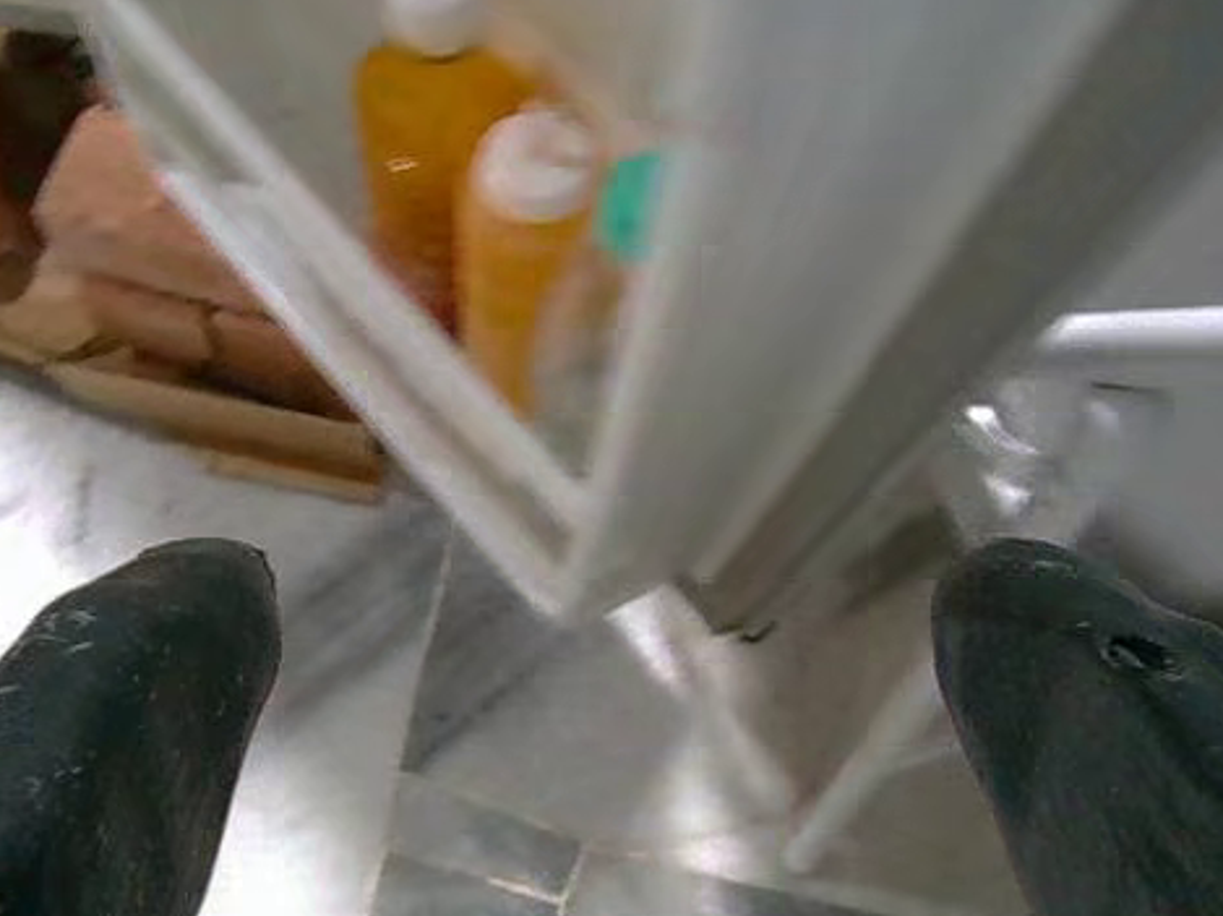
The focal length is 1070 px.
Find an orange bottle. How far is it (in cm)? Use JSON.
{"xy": [525, 204], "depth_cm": 35.2}
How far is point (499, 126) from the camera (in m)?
0.36
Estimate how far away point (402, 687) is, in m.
0.77
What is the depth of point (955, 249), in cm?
26.7
